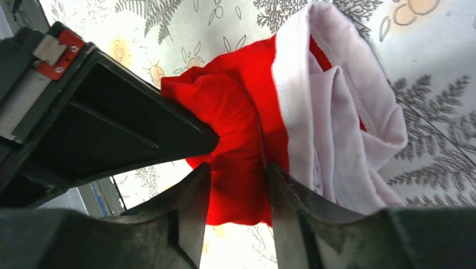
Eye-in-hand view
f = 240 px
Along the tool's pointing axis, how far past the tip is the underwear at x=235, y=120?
1.2 cm.
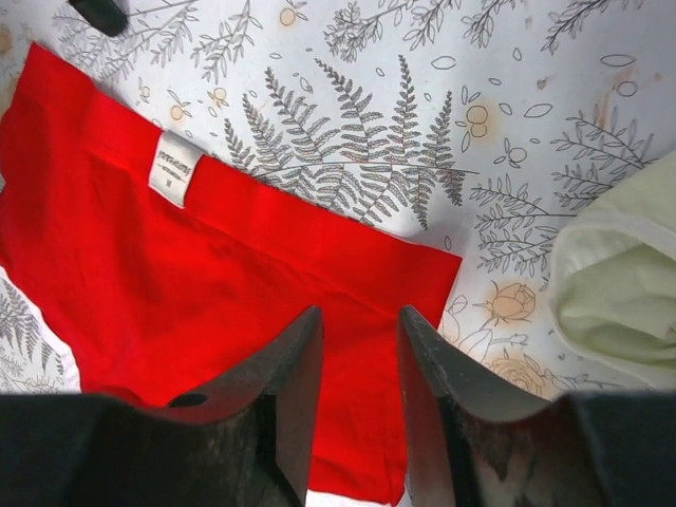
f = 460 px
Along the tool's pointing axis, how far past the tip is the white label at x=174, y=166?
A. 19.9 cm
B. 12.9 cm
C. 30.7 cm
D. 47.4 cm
B
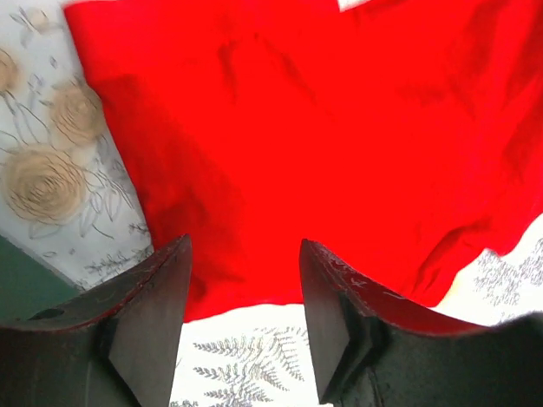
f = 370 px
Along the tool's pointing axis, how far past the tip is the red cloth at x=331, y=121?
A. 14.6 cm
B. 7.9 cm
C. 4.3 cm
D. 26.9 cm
B
